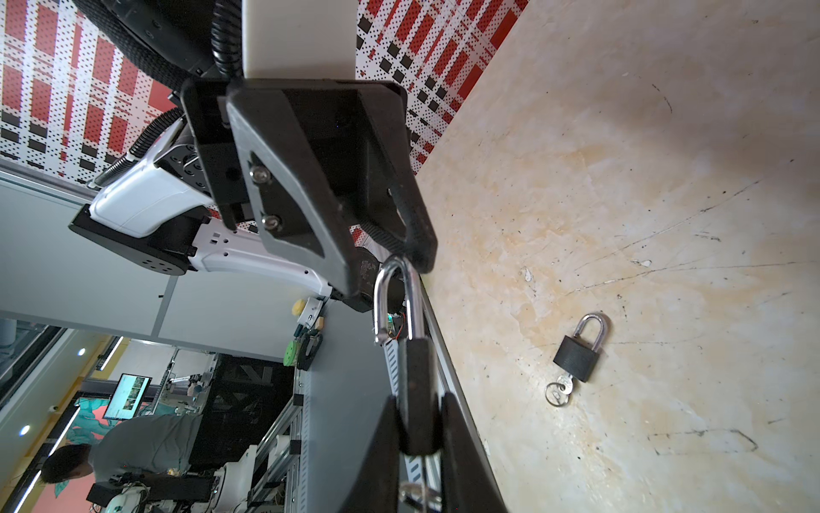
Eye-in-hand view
Query: Guess how far the padlock near (576, 358) is from the lens.
Result: 269 millimeters
Query: How much length does the padlock near (576, 358) have?
Result: 61 millimeters
